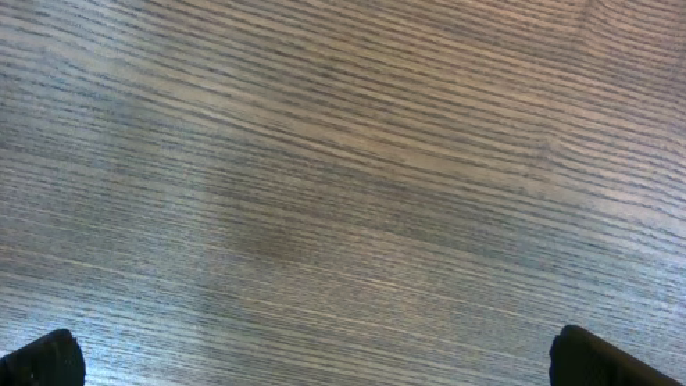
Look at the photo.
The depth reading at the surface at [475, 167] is 153 millimeters.
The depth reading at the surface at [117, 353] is 147 millimeters.
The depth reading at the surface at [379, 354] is 156 millimeters.
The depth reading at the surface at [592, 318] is 161 millimeters.
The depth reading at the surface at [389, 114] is 149 millimeters.
